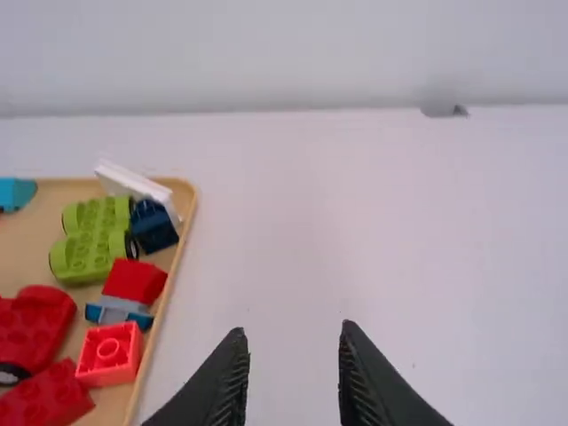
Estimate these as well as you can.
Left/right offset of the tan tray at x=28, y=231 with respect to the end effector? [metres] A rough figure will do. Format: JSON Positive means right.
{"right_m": -0.25}
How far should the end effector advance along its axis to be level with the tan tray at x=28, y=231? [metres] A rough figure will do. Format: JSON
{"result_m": 0.22}
